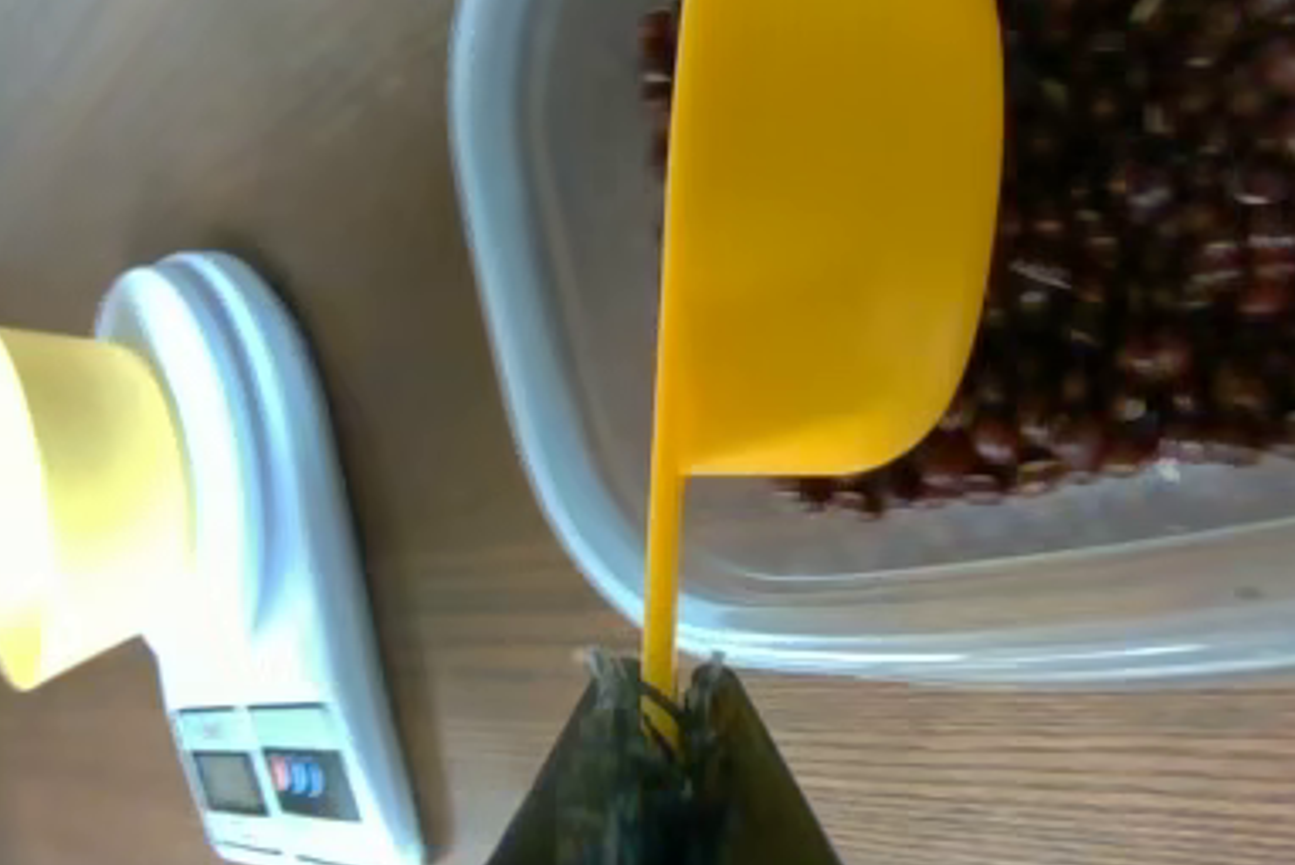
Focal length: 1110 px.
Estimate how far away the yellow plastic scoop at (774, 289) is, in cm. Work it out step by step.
True size ≈ 3.1 cm
Opposite edges: (663, 281), (981, 304)
Size in pixels = √((981 - 663)² + (304 - 281)²) = 319 px
Depth = focal length · true size / size in pixels = 1110 · 3.1 / 319 = 10.8 cm
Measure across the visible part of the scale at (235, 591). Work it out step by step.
True size ≈ 22.0 cm
Opposite edges: (104, 299), (228, 859)
Size in pixels = √((228 - 104)² + (859 - 299)²) = 574 px
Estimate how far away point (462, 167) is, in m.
0.168
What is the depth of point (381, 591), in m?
0.350
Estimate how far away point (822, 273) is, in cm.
10.2
